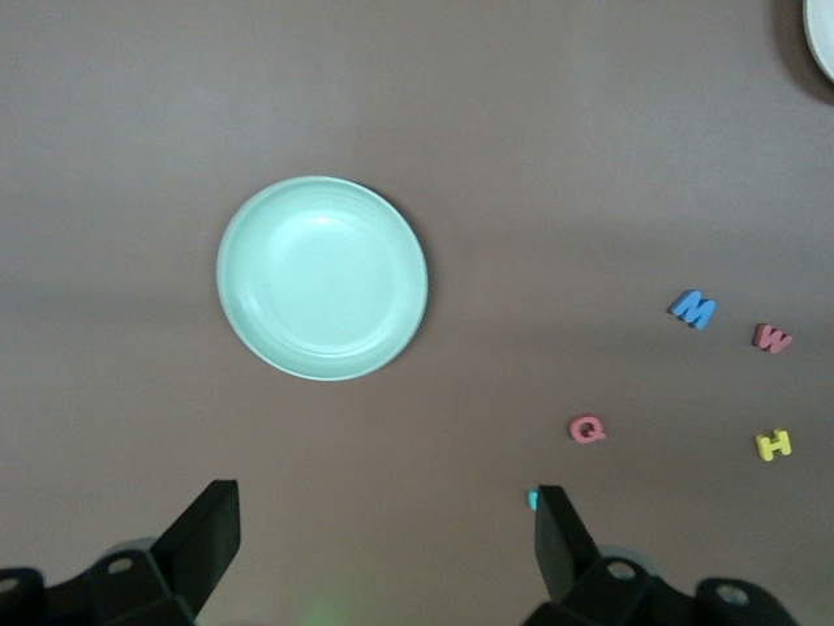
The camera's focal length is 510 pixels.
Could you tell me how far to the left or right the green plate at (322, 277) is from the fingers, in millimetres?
89mm left
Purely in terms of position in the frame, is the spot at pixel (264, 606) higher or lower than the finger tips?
lower
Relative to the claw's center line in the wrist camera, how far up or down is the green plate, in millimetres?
73mm up
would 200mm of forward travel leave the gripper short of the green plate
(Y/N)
Y
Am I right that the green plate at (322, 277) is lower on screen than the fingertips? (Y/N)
N
